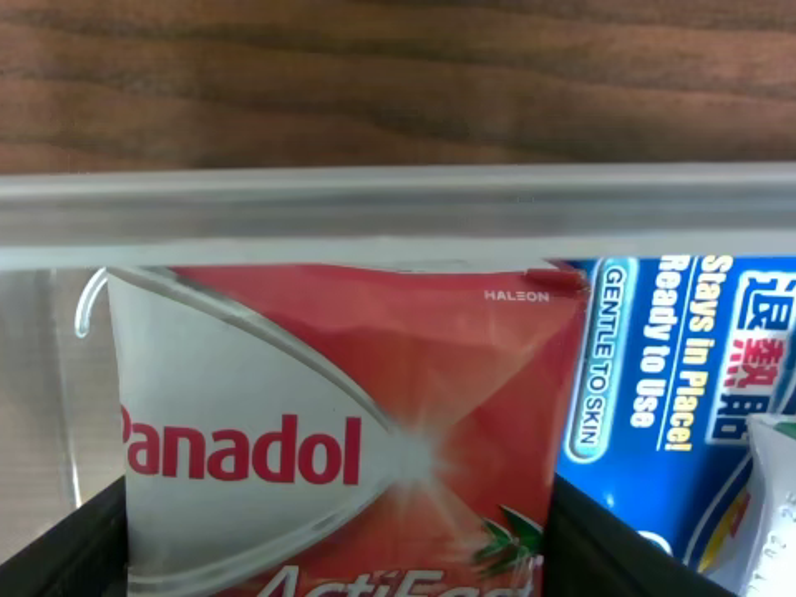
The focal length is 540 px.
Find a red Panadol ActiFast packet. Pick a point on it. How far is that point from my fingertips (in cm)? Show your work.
Where the fingertips would meet: pixel (319, 490), depth ≈ 9.5 cm
Red Panadol ActiFast packet: pixel (345, 392), depth ≈ 7.1 cm
Ahead = object depth − fingertip depth = 7.1 − 9.5 = -2.4 cm
Right of the fingertips ≈ 0.4 cm
Down from the fingertips ≈ -2.2 cm
Total distance = √(ahead² + right² + down²) = √((-2.4)² + 0.4² + (-2.2)²) = 3.3 cm
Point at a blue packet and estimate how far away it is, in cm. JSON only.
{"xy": [717, 339], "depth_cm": 10.2}
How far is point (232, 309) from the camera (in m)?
0.070
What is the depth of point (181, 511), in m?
0.071
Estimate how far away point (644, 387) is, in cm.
10.3
